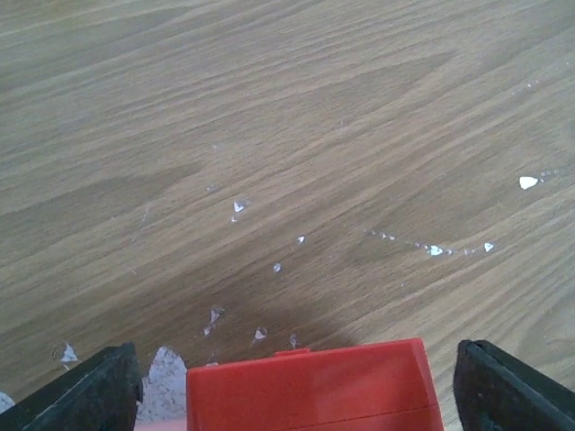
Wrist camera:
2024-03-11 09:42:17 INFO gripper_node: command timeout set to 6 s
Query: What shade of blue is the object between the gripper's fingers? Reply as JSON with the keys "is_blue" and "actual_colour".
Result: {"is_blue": false, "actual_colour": "red"}
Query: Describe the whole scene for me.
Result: A red, box-shaped object sits between two dark gripper fingers at the bottom of the view. Behind it is a brown wood-grain surface with pale chips and scuffs scattered over it. Part of a pinkish item and a pale worn patch show near the left finger.
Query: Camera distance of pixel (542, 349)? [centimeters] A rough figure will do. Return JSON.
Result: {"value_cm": 17}
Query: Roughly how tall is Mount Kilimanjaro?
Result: Mount Kilimanjaro rises about 5,895 metres above sea level.
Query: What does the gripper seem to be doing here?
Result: It seems to be picking up or placing a red block on a wood-grain surface.
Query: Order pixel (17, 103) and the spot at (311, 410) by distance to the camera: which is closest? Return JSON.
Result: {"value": "spot at (311, 410)"}
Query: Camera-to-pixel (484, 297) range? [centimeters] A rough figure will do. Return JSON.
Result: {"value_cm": 17}
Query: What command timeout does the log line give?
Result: The command timeout is set to 6 s.
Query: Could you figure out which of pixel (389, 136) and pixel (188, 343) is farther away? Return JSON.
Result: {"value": "pixel (389, 136)"}
